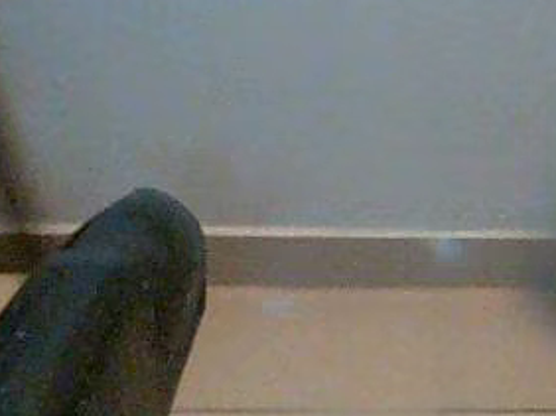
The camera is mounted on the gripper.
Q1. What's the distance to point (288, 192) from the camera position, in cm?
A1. 94.0 centimetres, roughly.

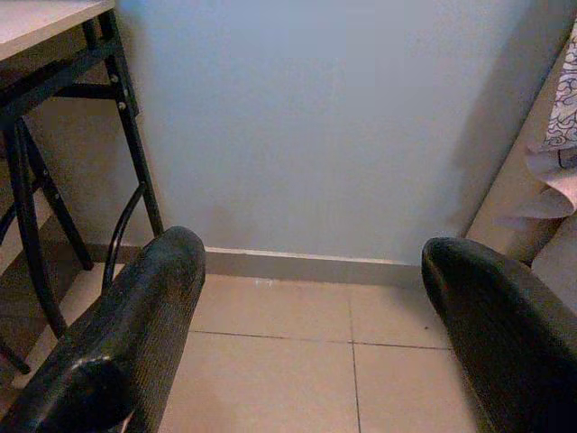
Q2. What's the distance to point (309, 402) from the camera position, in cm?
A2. 79.0 centimetres, roughly.

